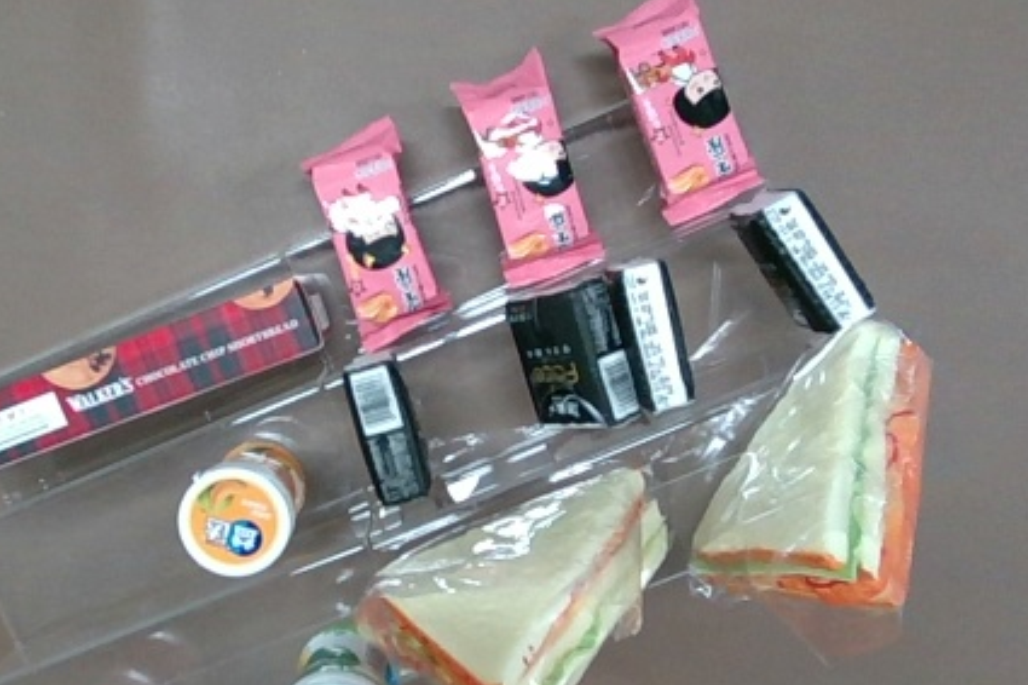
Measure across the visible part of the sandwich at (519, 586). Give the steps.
True span: about 14.1 cm
Endpoints: (435, 682), (627, 467)
Span in pixels = sqrt((627 - 435)^2 + (682 - 467)^2) = 288 px
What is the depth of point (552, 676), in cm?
38.9
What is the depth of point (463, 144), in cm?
58.5
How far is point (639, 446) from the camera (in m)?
0.461
